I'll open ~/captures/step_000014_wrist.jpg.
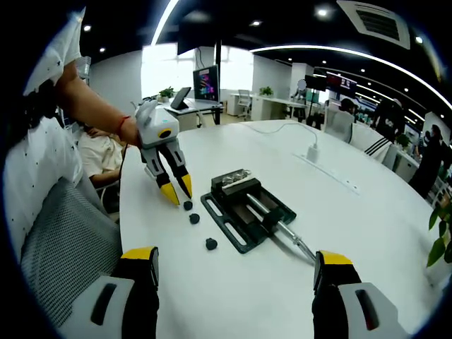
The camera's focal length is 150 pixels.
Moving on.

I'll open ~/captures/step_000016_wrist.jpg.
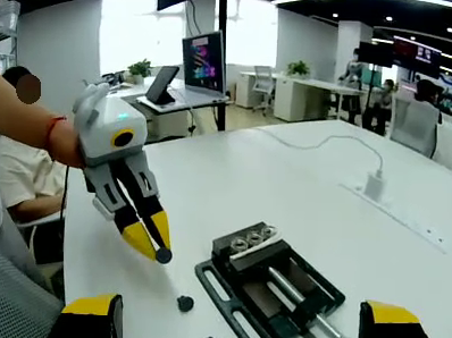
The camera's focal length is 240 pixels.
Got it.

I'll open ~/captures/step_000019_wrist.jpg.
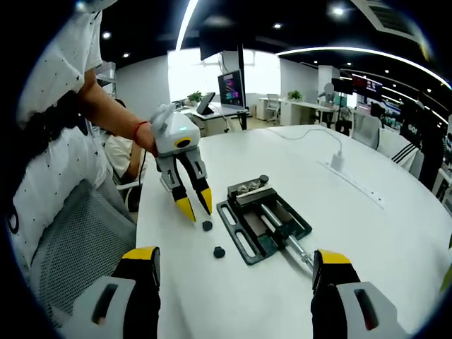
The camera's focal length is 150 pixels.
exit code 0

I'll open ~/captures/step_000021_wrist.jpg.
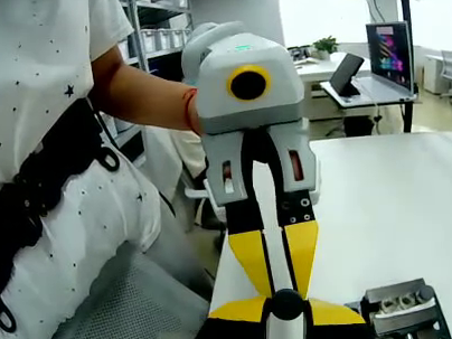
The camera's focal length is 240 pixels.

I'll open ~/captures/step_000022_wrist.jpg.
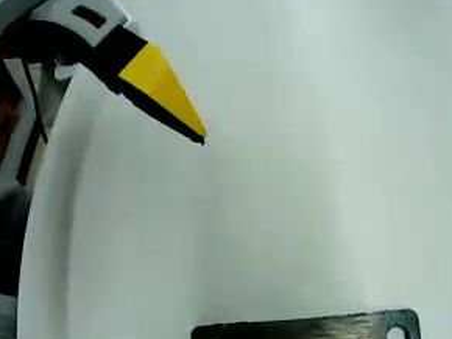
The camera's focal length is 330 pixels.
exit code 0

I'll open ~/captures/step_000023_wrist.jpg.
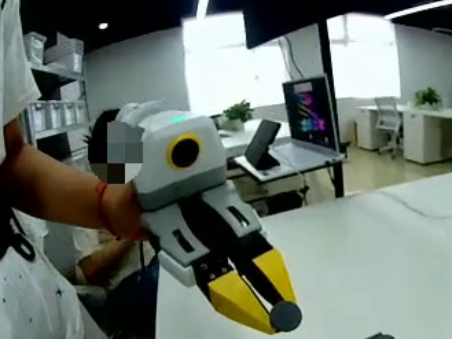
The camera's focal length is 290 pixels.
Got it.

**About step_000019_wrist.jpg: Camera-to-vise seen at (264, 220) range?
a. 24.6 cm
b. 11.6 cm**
a. 24.6 cm

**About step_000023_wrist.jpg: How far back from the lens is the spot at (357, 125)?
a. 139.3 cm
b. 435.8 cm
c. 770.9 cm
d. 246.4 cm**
b. 435.8 cm

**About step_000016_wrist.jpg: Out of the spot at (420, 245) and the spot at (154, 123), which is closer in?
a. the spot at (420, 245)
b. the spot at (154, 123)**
a. the spot at (420, 245)

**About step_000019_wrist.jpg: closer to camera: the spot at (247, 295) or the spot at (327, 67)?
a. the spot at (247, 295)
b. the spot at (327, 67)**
a. the spot at (247, 295)

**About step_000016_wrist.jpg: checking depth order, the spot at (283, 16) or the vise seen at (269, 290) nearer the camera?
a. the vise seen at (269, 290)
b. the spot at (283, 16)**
a. the vise seen at (269, 290)

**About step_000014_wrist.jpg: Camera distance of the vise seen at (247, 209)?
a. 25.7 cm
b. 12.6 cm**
a. 25.7 cm

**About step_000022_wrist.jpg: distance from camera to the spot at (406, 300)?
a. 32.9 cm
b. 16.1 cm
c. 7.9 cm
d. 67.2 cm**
b. 16.1 cm

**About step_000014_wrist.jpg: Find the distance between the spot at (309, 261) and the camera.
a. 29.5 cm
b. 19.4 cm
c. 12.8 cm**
b. 19.4 cm

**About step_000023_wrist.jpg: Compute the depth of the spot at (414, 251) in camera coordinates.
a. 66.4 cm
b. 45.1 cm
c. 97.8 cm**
b. 45.1 cm

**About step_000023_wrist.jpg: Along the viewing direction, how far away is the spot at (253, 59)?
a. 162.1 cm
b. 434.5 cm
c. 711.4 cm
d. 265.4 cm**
b. 434.5 cm

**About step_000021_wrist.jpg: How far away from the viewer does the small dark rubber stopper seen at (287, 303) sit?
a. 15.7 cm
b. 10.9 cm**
b. 10.9 cm

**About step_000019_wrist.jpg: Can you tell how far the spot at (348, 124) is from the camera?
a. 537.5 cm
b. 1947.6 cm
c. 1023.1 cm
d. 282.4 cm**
d. 282.4 cm

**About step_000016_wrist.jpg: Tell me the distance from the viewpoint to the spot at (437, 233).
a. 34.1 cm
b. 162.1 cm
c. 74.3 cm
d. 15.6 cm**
a. 34.1 cm

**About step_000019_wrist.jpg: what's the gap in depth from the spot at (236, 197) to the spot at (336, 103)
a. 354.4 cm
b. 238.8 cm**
b. 238.8 cm

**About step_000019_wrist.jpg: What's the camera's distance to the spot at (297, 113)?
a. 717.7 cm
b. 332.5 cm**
b. 332.5 cm

